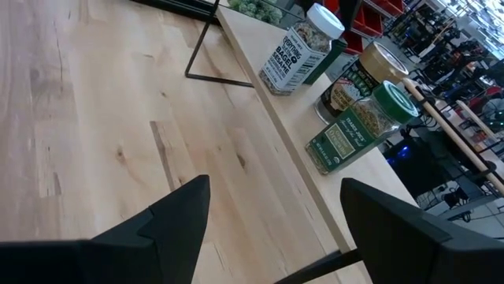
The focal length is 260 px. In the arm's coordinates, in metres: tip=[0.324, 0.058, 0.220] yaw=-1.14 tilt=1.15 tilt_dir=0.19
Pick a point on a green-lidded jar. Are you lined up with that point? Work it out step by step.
Green-lidded jar: pixel (375, 117)
Where the gripper would land if it went straight down: below the picture
Gap right in the picture ≈ 0.121 m
Gap up in the picture ≈ 0.116 m
Picture right, in the arm's axes = (cos(yaw), sin(yaw)) = (cos(-1.14), sin(-1.14)) = (0.418, -0.909)
Picture up, in the arm's axes = (-sin(yaw), cos(yaw)) = (0.909, 0.418)
Move = gap right * picture right + gap up * picture up = 0.121 * (0.418, -0.909) + 0.116 * (0.909, 0.418) = (0.156, -0.062) m
Target = tip + move = (0.324, 0.058) + (0.156, -0.062) = (0.480, -0.004) m
Length of the move = sqrt(0.156^2 + (-0.062)^2) = 0.168 m
Lined up (within 0.02 m)? 0.168 >= 0.02, so no
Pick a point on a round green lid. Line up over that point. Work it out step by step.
Round green lid: pixel (394, 102)
Where the gripper would land if it went straight down: below the picture
Gap right in the picture ≈ 0.123 m
Gap up in the picture ≈ 0.116 m
Picture right, in the arm's axes = (cos(yaw), sin(yaw)) = (cos(-1.14), sin(-1.14)) = (0.418, -0.909)
Picture up, in the arm's axes = (-sin(yaw), cos(yaw)) = (0.909, 0.418)
Move = gap right * picture right + gap up * picture up = 0.123 * (0.418, -0.909) + 0.116 * (0.909, 0.418) = (0.157, -0.063) m
Target = tip + move = (0.324, 0.058) + (0.157, -0.063) = (0.481, -0.005) m
Length of the move = sqrt(0.157^2 + (-0.063)^2) = 0.169 m
Lined up before moving (within 0.02 m)? 0.169 >= 0.02, so no
